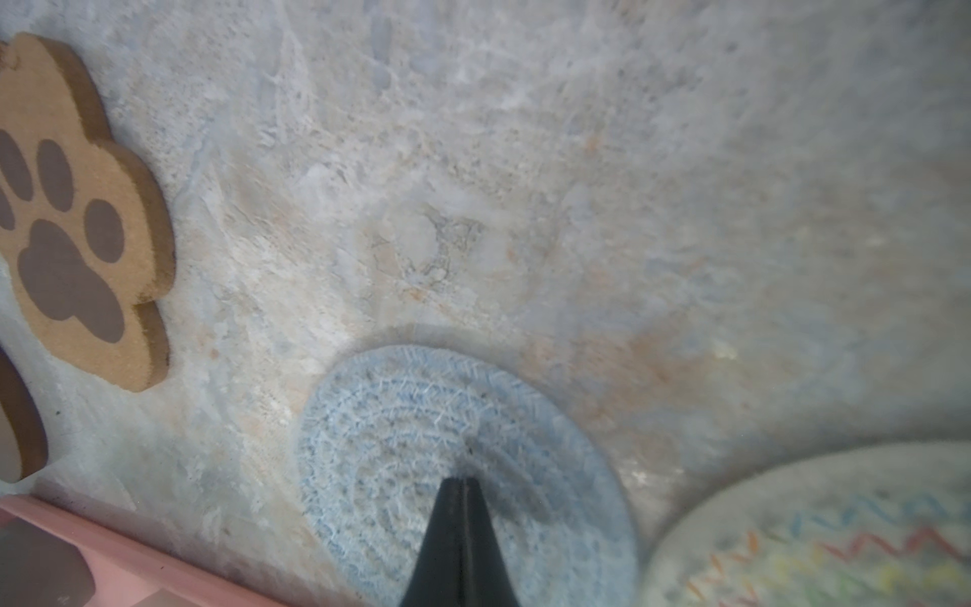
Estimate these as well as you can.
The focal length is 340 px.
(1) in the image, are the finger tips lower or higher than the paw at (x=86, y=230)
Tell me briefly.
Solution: In the image, the finger tips appear lower than the paw at (x=86, y=230).
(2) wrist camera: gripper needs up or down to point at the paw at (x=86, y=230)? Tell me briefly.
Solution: In the picture, up.
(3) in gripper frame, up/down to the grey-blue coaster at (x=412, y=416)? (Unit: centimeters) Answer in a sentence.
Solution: Offset is 1.6 centimeters up.
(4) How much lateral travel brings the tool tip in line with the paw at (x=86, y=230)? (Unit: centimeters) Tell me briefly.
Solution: Maybe 13.4 centimeters left.
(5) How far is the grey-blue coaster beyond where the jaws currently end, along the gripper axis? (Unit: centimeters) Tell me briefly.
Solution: Close to 1.2 centimeters.
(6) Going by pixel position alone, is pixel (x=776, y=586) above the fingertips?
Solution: No.
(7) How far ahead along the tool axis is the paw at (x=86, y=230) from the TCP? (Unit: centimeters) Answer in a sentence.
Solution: That'd be 6.2 centimeters.
